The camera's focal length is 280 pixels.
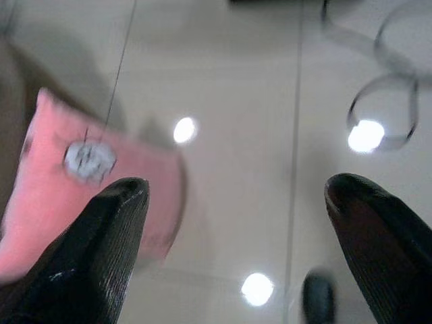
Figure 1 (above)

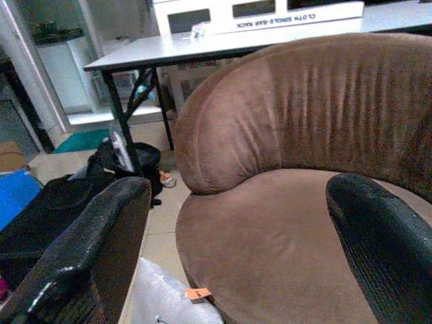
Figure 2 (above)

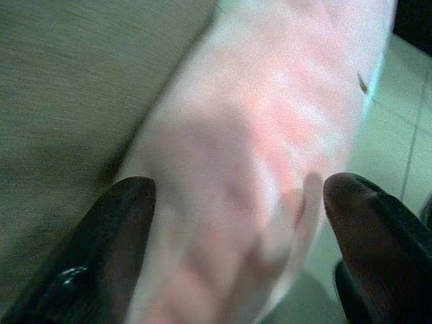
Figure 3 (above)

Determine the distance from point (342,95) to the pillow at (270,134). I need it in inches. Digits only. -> 2.3
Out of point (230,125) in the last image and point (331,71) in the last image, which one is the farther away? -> point (331,71) in the last image
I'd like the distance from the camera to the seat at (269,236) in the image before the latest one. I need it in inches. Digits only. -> 23.9
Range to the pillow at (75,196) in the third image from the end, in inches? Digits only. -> 17.0
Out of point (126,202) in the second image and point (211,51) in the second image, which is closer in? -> point (126,202) in the second image
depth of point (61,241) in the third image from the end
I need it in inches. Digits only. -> 2.5
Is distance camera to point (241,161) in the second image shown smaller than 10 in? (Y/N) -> N
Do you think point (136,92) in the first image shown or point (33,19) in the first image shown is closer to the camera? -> point (136,92) in the first image shown
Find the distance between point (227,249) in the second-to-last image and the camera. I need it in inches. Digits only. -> 24.0
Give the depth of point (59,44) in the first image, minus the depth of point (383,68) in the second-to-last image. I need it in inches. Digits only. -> 11.7
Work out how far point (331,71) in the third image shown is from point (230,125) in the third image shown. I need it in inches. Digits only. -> 2.8
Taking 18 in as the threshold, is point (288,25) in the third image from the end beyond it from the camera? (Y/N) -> Y
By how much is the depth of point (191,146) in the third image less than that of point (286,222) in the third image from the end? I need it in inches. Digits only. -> 21.9
